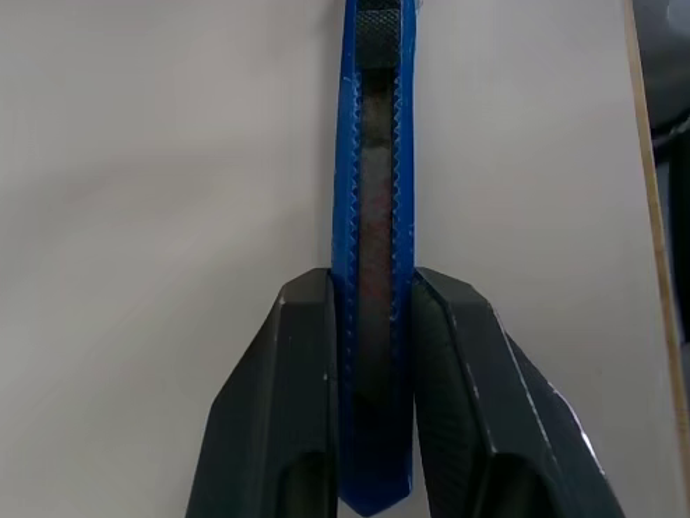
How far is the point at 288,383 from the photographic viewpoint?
6.5cm

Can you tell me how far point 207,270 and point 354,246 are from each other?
27mm

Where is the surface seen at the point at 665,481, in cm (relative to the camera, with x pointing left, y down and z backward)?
(-4.9, 3.4, -8.5)

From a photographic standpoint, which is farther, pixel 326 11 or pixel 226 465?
pixel 326 11

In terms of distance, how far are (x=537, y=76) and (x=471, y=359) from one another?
0.073 m

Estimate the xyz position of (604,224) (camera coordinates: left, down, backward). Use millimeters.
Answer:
(-48, -6, -102)

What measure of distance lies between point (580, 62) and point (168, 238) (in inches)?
3.61

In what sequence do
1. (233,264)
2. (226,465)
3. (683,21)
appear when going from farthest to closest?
(683,21) > (233,264) > (226,465)

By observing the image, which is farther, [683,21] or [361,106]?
[683,21]

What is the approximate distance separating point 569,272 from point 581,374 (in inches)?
0.71

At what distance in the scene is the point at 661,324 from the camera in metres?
0.095

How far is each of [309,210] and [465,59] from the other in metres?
0.048

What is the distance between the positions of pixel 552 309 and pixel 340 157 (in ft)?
0.153

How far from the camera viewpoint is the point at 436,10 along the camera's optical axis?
0.398ft

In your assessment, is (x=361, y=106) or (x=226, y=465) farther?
(x=361, y=106)

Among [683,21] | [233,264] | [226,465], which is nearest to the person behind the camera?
[226,465]

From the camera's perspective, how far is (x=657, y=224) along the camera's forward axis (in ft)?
0.335

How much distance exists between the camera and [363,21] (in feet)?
0.356

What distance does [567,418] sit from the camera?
6.4 cm

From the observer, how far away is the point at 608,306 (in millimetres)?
96

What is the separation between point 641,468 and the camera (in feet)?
0.281

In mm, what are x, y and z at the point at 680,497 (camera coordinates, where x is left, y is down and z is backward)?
(-51, 36, -84)

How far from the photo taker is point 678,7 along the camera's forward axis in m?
0.331
